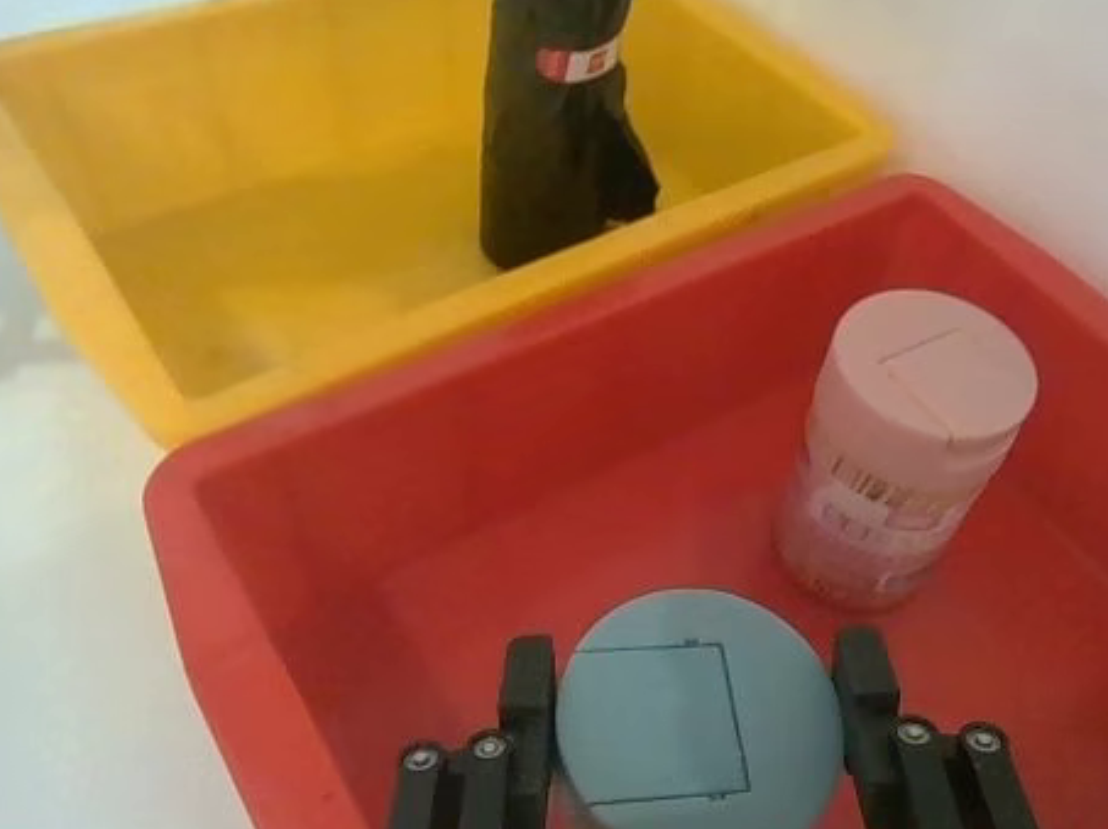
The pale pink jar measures 0.046 meters across.
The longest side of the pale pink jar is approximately 0.086 meters.
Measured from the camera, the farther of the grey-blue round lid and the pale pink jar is the pale pink jar.
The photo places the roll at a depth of 0.272 meters.
